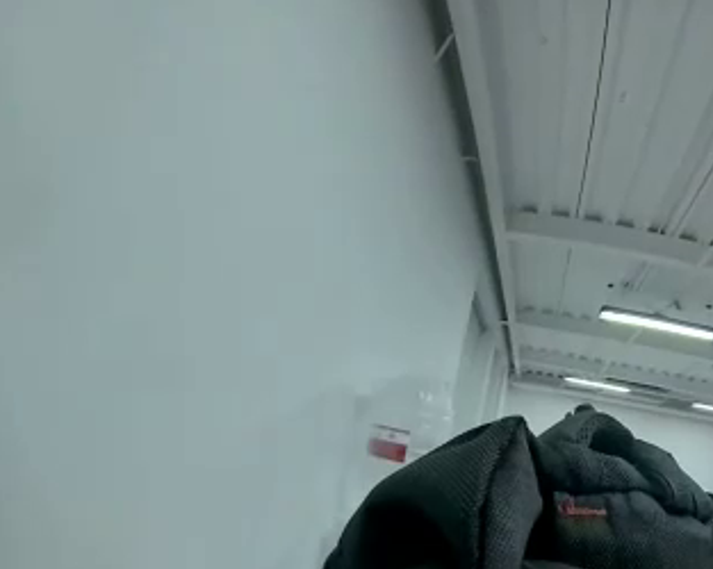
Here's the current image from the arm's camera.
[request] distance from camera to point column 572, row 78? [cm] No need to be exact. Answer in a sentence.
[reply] Point column 572, row 78 sits 144 centimeters from the camera.
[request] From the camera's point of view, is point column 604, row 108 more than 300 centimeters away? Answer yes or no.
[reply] No
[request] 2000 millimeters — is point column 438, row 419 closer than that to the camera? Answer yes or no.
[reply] Yes
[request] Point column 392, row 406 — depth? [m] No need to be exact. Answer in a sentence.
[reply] Point column 392, row 406 sits 1.05 meters from the camera.
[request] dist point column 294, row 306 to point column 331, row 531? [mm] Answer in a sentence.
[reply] The segment joining point column 294, row 306 and point column 331, row 531 has a length of 783 millimeters.
